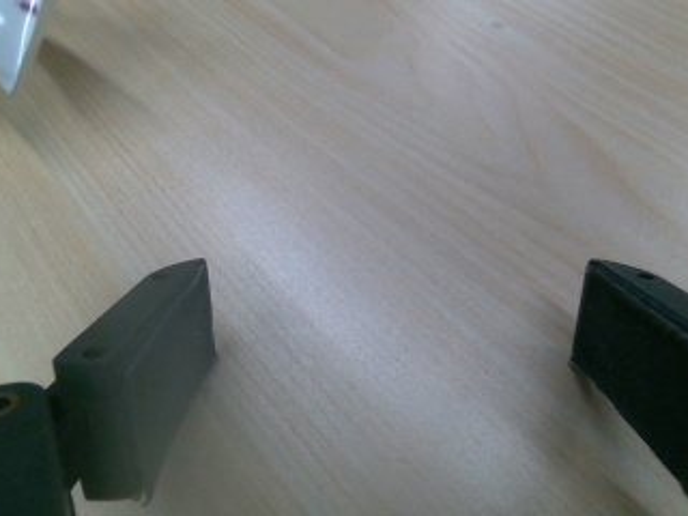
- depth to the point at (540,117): 13.6 cm
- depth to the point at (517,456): 9.1 cm
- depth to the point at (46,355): 10.4 cm
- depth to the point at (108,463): 6.2 cm
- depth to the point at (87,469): 6.3 cm
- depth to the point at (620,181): 12.4 cm
